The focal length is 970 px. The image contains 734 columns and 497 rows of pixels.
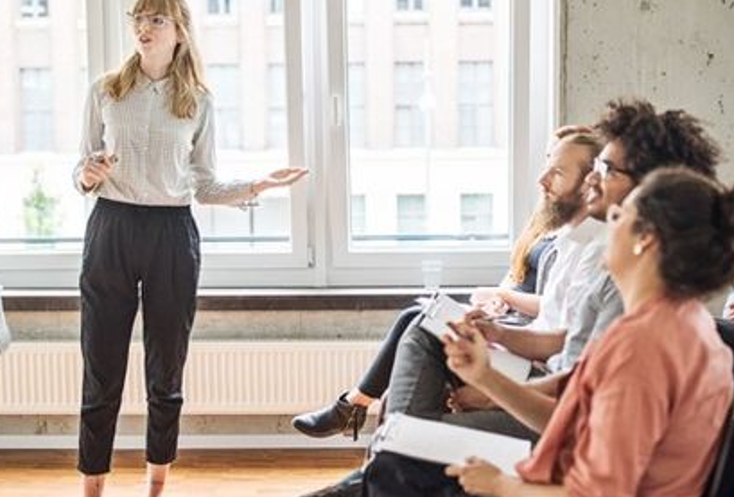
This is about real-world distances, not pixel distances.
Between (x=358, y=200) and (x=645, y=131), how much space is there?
1791 mm

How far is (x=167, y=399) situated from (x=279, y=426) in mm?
844

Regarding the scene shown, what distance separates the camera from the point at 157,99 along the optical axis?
291 cm

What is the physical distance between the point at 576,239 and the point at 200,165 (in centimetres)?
128

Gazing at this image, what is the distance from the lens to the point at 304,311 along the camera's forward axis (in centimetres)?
370

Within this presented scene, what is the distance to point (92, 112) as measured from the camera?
2941 millimetres

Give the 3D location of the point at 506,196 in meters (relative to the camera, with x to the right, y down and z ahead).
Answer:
(0.55, -0.20, 3.80)

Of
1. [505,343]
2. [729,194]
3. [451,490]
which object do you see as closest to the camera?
[729,194]

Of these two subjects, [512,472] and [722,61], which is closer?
[512,472]

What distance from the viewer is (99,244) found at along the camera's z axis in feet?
9.34

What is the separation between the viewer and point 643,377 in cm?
149

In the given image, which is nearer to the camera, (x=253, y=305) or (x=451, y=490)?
(x=451, y=490)

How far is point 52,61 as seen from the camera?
3765mm

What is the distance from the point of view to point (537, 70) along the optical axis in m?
3.70

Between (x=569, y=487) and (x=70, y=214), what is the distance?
2787 millimetres

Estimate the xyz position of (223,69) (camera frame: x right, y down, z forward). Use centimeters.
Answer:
(-56, -70, 375)

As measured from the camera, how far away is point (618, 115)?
223 centimetres

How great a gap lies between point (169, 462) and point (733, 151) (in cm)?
224

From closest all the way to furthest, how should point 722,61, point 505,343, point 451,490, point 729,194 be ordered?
1. point 729,194
2. point 451,490
3. point 505,343
4. point 722,61

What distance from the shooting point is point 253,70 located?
373cm

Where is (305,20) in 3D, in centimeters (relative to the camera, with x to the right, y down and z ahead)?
(-23, -87, 370)

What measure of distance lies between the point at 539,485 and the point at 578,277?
2.42 ft

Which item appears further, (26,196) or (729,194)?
(26,196)
